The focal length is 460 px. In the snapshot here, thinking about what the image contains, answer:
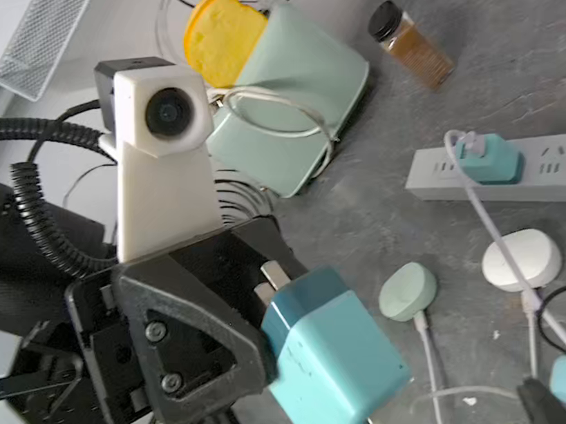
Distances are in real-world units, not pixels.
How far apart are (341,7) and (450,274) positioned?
60.8cm

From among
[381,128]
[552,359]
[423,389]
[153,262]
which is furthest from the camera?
[381,128]

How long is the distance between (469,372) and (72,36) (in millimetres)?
664

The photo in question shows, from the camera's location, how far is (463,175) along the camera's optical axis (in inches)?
16.14

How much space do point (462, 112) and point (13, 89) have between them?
57.9cm

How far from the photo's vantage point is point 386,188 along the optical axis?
1.774 feet

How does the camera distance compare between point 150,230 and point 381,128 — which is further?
point 381,128

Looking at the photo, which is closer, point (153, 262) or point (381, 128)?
point (153, 262)

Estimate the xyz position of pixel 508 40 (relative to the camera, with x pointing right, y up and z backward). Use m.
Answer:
(0.261, 0.186, -0.496)

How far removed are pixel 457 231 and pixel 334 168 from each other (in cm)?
23.0

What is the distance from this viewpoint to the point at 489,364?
342 millimetres

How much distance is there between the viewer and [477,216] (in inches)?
16.96

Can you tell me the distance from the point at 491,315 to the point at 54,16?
65.1 centimetres

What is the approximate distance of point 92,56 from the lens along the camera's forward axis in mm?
740

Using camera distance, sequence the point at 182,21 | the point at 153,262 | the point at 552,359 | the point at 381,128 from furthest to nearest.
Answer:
the point at 182,21
the point at 381,128
the point at 552,359
the point at 153,262

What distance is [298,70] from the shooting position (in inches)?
24.45

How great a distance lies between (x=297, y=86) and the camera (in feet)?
2.06

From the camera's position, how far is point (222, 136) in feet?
2.08

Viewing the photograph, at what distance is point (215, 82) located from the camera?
64.3 cm

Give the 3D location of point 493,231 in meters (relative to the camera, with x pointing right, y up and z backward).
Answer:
(0.191, -0.017, -0.393)

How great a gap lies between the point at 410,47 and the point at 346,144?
156 millimetres

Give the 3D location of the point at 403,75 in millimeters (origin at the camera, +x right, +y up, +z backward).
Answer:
(179, 186, -653)
